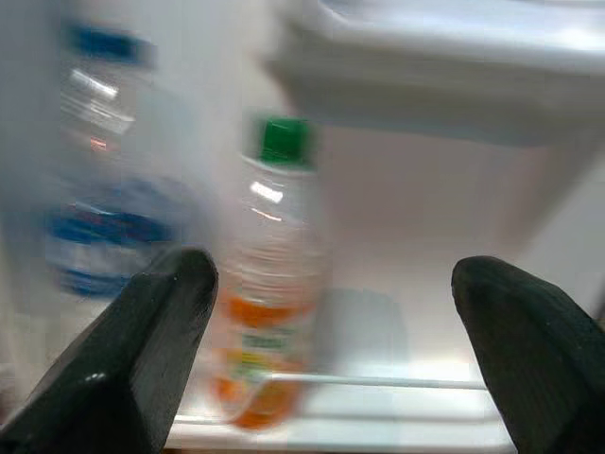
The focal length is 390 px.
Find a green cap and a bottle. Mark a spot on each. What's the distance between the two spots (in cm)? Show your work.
Green cap: at (285, 134), depth: about 18.5 cm
Bottle: at (274, 270), depth: about 20.3 cm
Gap across the image: about 6.7 cm
Depth gap = 20.3 - 18.5 = 1.8 cm
Total distance = sqrt(gap across the image^2 + depth gap^2) = sqrt(6.7^2 + 1.8^2) = 6.9 cm
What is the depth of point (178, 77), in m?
0.204
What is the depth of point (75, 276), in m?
0.192
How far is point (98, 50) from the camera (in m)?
0.172
